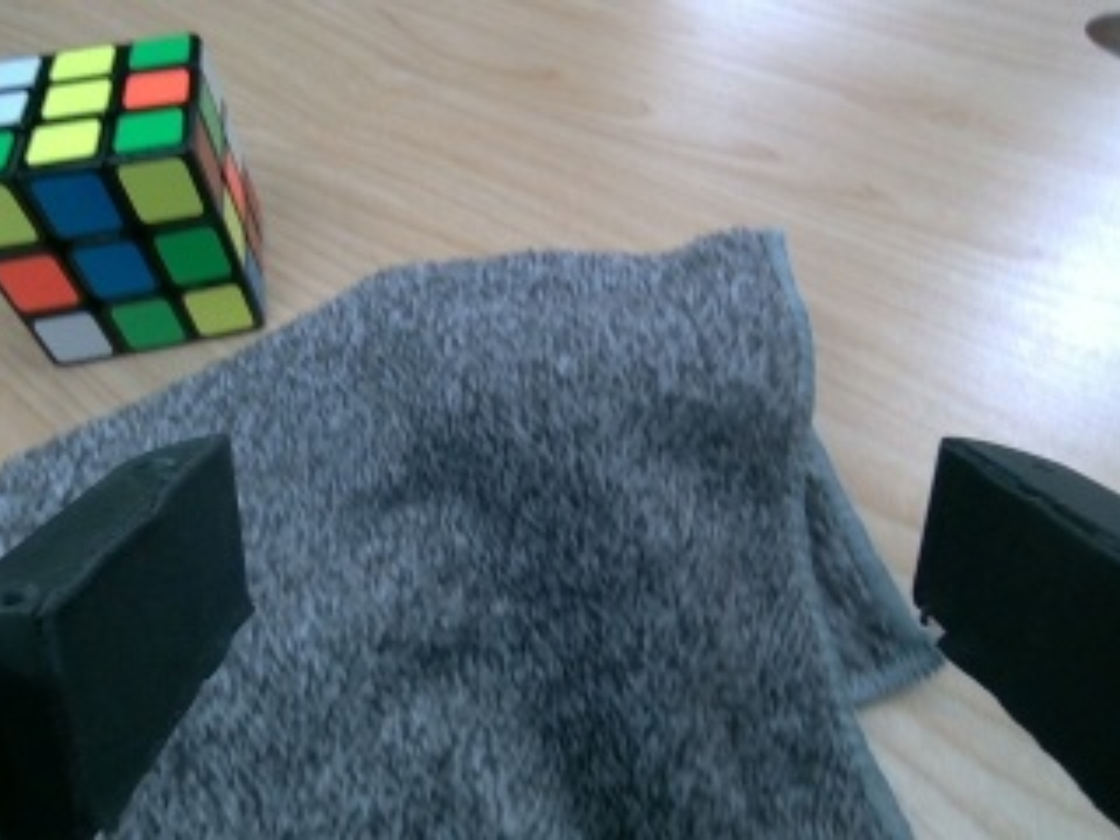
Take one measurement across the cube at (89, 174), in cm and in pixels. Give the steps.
Real size ≈ 7.4 cm
Endpoints: (68, 54), (121, 350)
Size in pixels = √((121 - 68)² + (350 - 54)²) = 301 px
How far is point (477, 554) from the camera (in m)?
0.144
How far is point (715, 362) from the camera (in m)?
0.144
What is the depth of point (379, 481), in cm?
15.5
